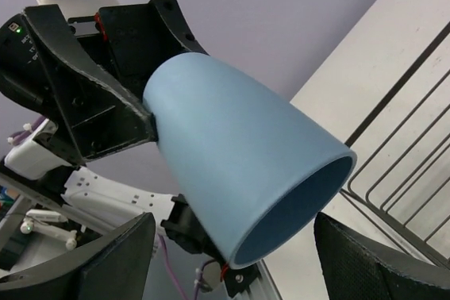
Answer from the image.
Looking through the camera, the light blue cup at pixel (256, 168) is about 11.5 centimetres away.
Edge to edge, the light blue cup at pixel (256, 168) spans 6.3 centimetres.
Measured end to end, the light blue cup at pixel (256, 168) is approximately 11.0 centimetres.
